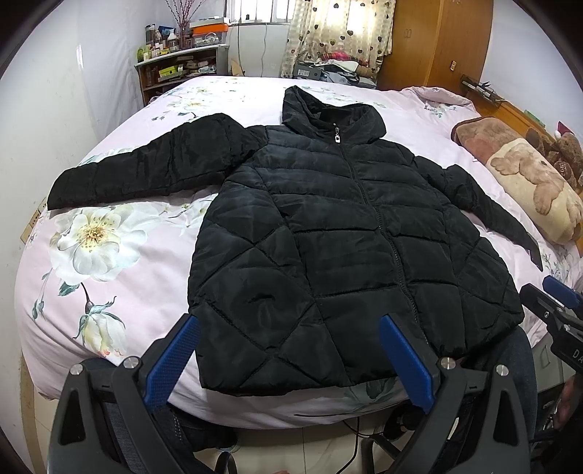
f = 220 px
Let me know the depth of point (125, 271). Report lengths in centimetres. 22.9 centimetres
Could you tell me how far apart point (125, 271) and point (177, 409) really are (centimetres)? 17.7 centimetres
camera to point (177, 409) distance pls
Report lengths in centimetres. 16.8 centimetres
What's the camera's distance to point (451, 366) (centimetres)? 5.9 centimetres
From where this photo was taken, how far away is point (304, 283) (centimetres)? 20.4 centimetres
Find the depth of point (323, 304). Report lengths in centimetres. 19.1 centimetres
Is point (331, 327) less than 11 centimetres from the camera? no
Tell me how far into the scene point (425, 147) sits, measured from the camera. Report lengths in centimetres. 57.6 centimetres
